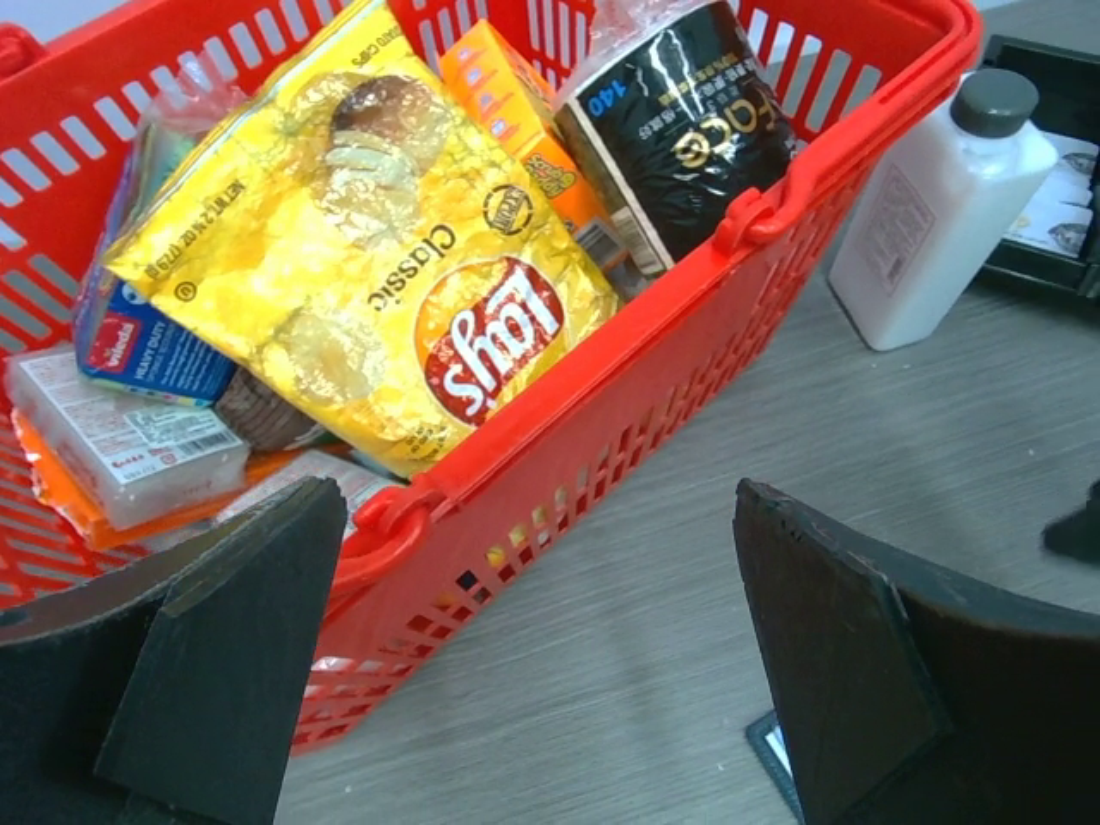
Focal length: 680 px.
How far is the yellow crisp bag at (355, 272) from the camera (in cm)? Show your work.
Physical size ≈ 15.8 cm
Edges: (247, 370), (500, 144)
Apparent size = √((500 - 247)² + (370 - 144)²) = 339 px
Depth = focal length × physical size / apparent size = 680 × 15.8 / 339 = 31.7 cm
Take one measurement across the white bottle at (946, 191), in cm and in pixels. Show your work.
Physical size ≈ 17.3 cm
Edges: (851, 320), (1028, 83)
Apparent size = √((1028 - 851)² + (320 - 83)²) = 296 px
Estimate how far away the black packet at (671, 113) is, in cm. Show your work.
Physical size ≈ 9.3 cm
Edges: (580, 167), (756, 63)
Apparent size = √((756 - 580)² + (167 - 63)²) = 204 px
Depth = focal length × physical size / apparent size = 680 × 9.3 / 204 = 31.0 cm
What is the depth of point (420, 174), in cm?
32.0
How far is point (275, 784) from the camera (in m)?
0.113
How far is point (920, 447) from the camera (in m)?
0.431
